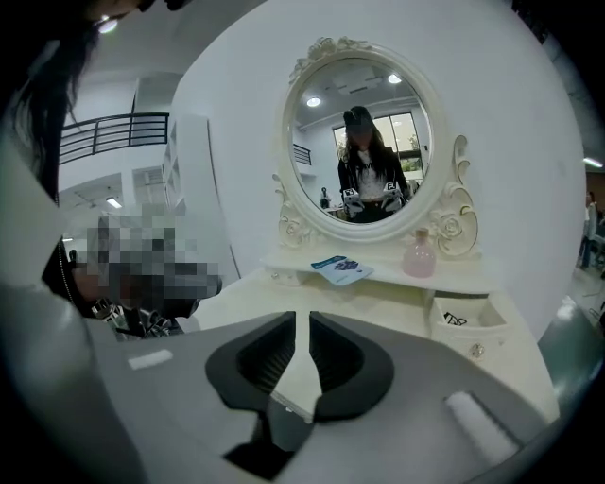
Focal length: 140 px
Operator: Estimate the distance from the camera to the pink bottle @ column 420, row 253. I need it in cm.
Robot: 26.4 centimetres or so.
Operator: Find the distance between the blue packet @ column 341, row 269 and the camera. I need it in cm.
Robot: I'd estimate 36.5 centimetres.
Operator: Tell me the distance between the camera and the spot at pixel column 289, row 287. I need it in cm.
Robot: I'd say 49.6 centimetres.
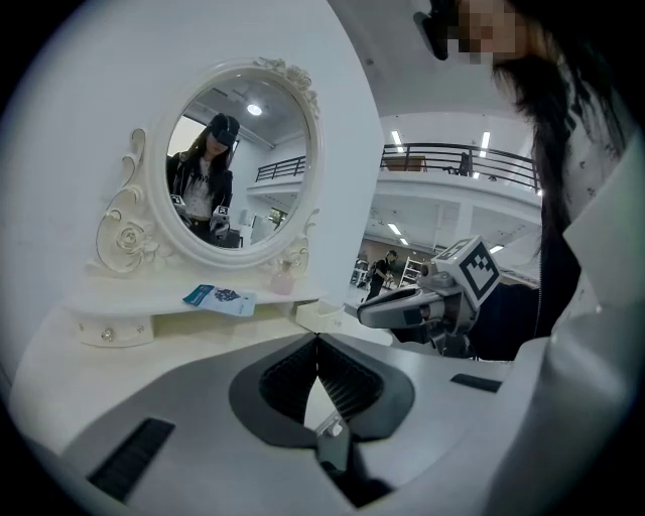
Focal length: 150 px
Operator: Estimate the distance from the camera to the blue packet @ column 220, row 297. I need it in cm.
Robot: 30.6 centimetres or so.
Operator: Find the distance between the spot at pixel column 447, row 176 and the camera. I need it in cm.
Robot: I'd estimate 190.7 centimetres.
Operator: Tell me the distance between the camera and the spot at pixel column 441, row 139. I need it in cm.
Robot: I'd say 286.3 centimetres.
